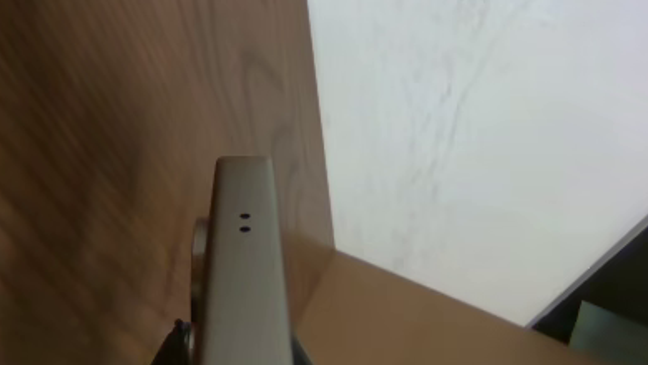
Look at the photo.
Input: Given the surface at 50,24 and the surface at 647,161, return the one closer to the camera.
Output: the surface at 50,24
Input: Given the surface at 392,306 and the surface at 98,262, return the one closer to the camera.
Output: the surface at 98,262
Input: Given the surface at 176,121 and the surface at 562,277, return the one closer to the camera.
Output: the surface at 176,121
Input: Tell me the distance between the camera and the surface at 77,29. I need it in cm.
Output: about 25.0 cm
Input: For the log: distance between the surface at 50,24 and the surface at 562,277? I need it in cm.
Output: about 74.3 cm
